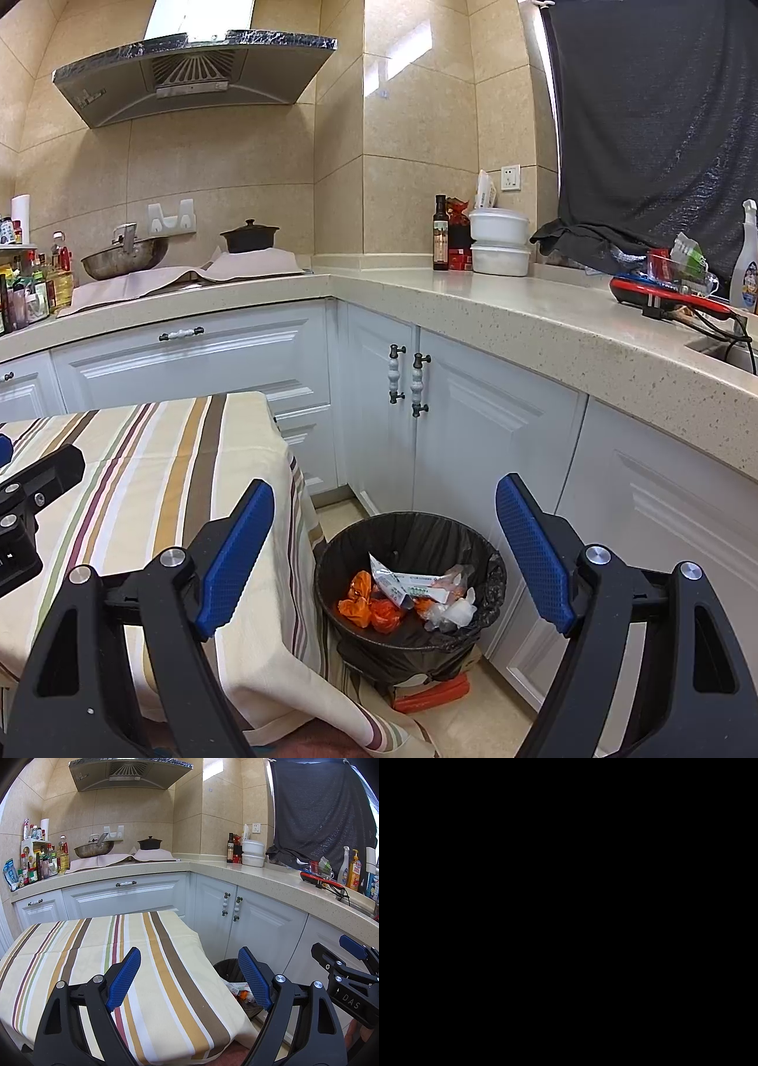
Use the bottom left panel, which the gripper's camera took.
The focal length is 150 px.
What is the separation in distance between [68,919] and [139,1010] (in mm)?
753

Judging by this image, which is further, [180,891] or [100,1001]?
[180,891]

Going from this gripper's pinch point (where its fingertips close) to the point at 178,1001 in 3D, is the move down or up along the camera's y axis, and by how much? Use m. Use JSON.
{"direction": "down", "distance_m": 0.133}

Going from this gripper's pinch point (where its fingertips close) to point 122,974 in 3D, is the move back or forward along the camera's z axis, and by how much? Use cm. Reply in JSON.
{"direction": "back", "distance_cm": 4.7}

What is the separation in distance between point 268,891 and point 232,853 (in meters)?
0.654

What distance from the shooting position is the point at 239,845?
39.44 inches

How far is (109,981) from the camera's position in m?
0.072

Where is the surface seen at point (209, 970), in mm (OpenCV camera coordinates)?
(43, 136, 313)

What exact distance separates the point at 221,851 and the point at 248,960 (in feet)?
3.711

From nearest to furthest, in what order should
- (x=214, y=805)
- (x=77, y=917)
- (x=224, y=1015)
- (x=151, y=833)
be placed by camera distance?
1. (x=224, y=1015)
2. (x=77, y=917)
3. (x=214, y=805)
4. (x=151, y=833)

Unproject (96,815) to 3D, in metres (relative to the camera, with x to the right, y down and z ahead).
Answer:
(-0.817, -0.834, 0.875)

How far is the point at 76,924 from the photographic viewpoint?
0.455 metres

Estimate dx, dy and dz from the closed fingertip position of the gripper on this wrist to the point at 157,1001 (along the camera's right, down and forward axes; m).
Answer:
(-0.060, 0.132, 0.100)

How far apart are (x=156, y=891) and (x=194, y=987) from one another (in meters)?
0.693

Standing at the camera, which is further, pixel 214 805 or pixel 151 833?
pixel 151 833

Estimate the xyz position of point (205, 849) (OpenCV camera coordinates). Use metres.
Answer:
(0.114, -0.457, 1.008)

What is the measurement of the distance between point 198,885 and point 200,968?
647 millimetres

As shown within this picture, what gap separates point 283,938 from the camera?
1.531 feet

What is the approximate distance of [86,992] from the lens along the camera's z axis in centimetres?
5.6

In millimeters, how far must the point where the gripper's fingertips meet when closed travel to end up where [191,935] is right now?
322

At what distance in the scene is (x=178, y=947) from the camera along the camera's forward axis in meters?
0.389

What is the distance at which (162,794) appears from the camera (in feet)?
3.559

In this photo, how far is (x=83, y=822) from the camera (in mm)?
835

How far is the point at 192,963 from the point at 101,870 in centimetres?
65.1

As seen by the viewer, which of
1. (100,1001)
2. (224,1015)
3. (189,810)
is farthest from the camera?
(189,810)

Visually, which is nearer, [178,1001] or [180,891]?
[178,1001]

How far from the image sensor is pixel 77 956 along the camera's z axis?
0.979 ft
